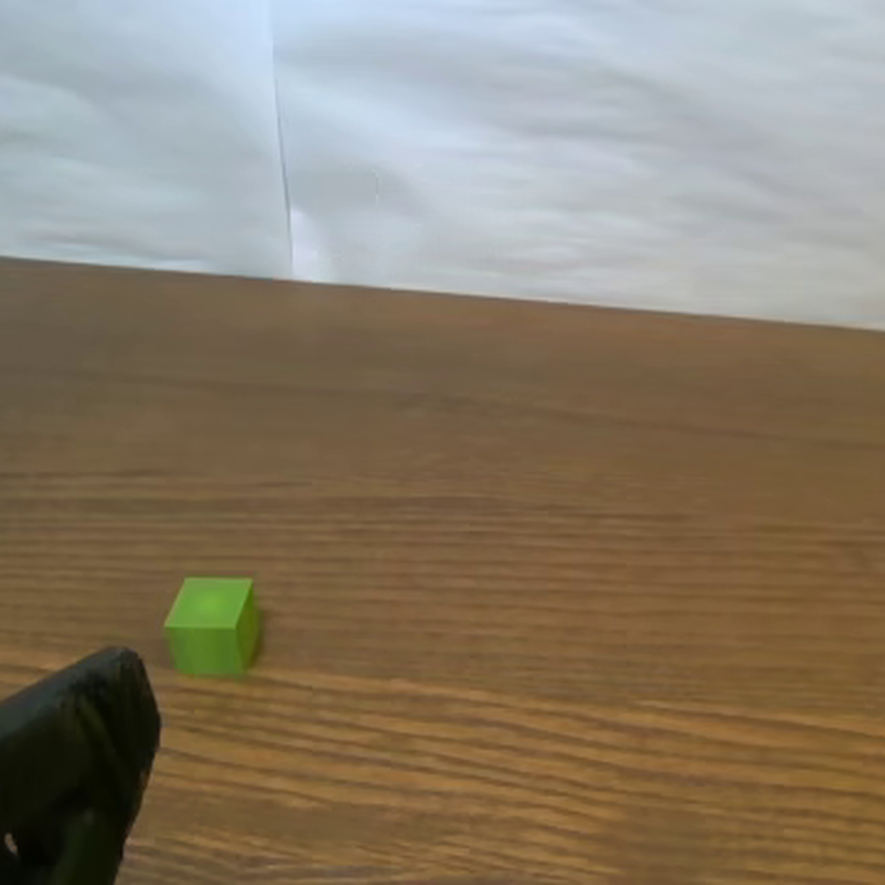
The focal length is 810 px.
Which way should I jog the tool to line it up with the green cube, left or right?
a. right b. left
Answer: b. left
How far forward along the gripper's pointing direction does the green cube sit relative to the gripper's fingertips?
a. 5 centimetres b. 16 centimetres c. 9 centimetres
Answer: b. 16 centimetres
